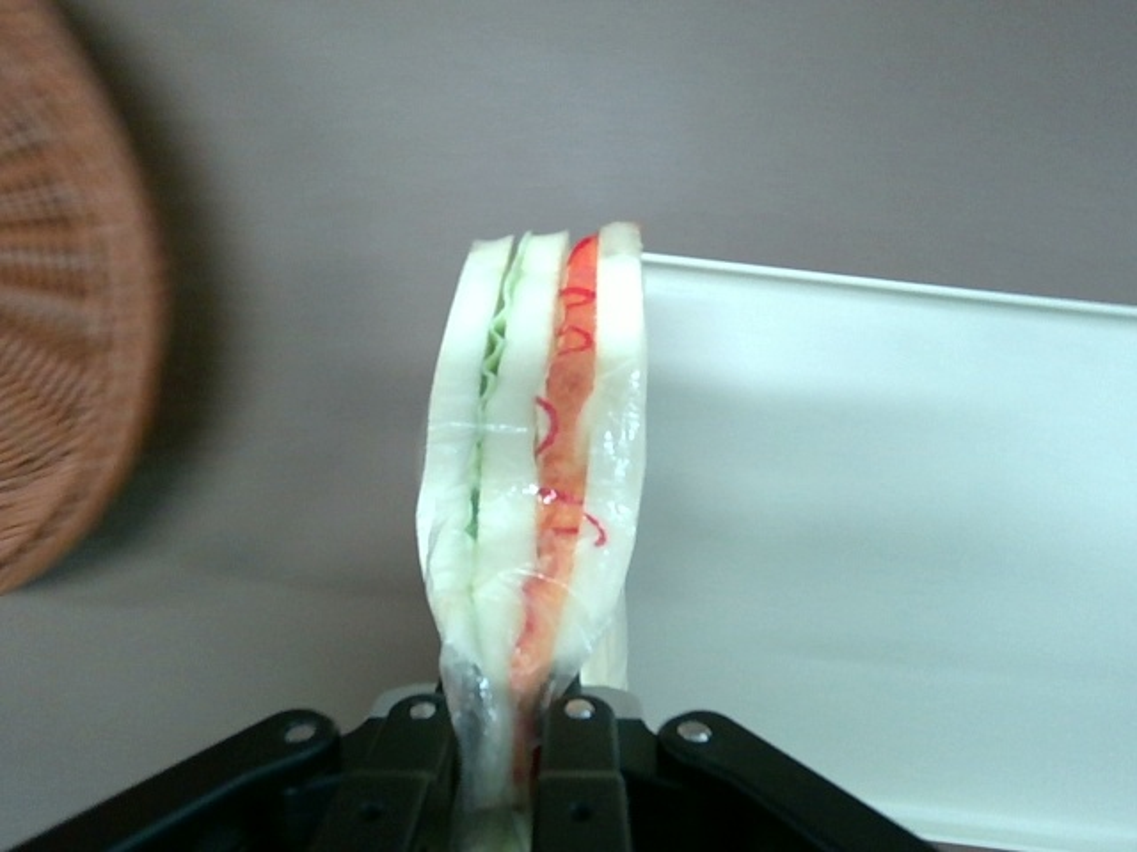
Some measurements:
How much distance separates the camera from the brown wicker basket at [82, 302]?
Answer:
around 28.6cm
